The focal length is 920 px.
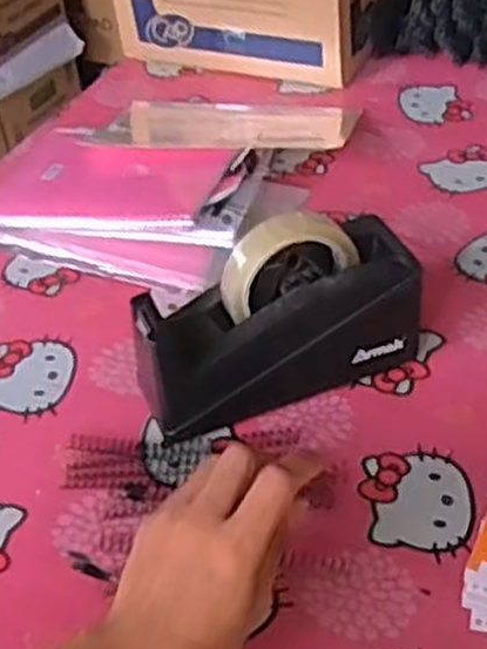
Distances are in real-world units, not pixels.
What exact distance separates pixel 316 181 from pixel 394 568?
454 mm

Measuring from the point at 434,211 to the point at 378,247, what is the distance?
19.4 centimetres

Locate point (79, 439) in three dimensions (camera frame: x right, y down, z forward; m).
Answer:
(-0.118, 0.083, 0.663)

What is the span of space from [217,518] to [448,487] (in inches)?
8.24

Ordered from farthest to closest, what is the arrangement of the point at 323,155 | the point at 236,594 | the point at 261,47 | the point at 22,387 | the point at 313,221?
1. the point at 261,47
2. the point at 323,155
3. the point at 22,387
4. the point at 313,221
5. the point at 236,594

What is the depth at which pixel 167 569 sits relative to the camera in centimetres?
45.2

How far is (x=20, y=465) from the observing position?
0.655 m

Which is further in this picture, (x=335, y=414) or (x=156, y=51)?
(x=156, y=51)

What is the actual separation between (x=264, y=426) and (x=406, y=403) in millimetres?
107

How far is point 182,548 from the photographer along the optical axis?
1.486 feet

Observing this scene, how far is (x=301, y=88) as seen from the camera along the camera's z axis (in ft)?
3.505

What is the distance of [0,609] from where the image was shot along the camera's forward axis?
0.565m

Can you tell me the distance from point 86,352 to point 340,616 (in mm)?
314

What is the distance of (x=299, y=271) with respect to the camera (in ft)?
2.091

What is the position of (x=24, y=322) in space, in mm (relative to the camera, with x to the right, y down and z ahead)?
(-184, -1, 785)

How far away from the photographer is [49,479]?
63.9 centimetres

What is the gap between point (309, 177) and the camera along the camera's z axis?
0.911 m

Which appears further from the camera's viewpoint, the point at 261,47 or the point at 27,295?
the point at 261,47

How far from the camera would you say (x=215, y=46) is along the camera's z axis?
109.2cm

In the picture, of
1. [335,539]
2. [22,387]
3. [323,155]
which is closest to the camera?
[335,539]

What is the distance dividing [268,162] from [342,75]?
18.6 centimetres

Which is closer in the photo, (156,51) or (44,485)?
(44,485)

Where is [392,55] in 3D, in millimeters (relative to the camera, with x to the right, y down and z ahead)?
(175, -313, 1080)
